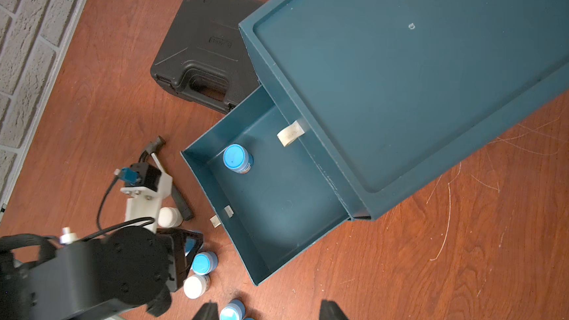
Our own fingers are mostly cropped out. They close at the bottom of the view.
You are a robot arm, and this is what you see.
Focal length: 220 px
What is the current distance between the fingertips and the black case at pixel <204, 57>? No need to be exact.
It measures 399 mm.

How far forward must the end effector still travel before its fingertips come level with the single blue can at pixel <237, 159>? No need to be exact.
Still 237 mm.

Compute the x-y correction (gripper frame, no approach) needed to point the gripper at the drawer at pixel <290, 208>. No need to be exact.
The gripper should go 24 mm right and 81 mm down.

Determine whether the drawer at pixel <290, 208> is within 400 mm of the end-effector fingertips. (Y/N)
Y.

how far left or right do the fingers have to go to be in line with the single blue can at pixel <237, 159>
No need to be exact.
Best guess: 53 mm left.

